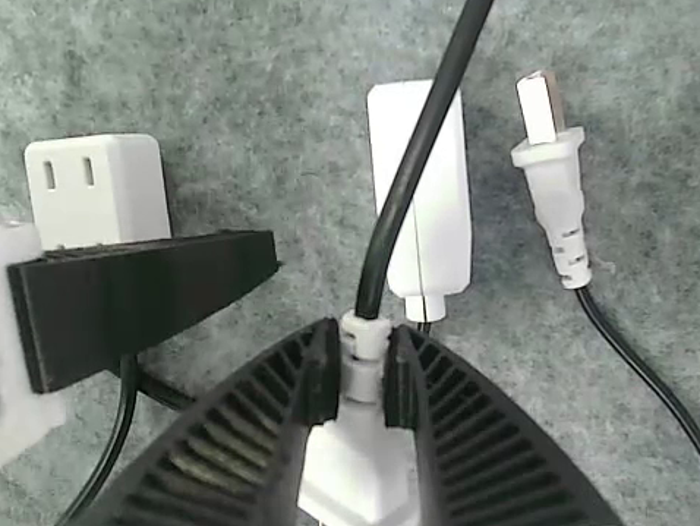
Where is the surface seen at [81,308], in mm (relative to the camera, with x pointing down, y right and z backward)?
(8, -47, -122)

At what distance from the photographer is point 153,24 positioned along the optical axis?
0.628 ft

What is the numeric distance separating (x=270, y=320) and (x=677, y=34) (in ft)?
0.429

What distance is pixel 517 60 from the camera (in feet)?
0.547

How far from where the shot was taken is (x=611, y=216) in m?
0.164

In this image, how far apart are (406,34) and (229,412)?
4.52 inches

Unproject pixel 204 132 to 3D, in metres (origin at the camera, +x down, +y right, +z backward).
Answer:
(-0.037, -0.041, -0.190)

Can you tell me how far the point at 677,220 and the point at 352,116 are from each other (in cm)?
8.9

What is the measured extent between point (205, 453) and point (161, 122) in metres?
0.124

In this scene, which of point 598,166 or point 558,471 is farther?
point 598,166

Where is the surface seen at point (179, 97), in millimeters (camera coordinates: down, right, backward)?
(-47, -48, -191)

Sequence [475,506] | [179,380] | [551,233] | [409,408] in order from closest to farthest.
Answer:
[475,506] → [409,408] → [551,233] → [179,380]

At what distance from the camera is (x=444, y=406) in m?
0.105

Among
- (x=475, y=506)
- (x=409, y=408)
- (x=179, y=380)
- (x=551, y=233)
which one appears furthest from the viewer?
(x=179, y=380)

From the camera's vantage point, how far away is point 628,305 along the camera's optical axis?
16.5 centimetres

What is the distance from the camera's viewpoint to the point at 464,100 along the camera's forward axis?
171 millimetres

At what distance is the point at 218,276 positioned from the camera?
0.482 feet

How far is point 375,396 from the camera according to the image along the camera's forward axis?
12.9 centimetres

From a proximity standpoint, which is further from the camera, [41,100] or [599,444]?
[41,100]

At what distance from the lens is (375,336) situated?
126mm

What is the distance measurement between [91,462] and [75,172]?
0.291 ft

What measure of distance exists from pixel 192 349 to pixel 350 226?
0.193 feet

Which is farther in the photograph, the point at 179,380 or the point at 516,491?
the point at 179,380
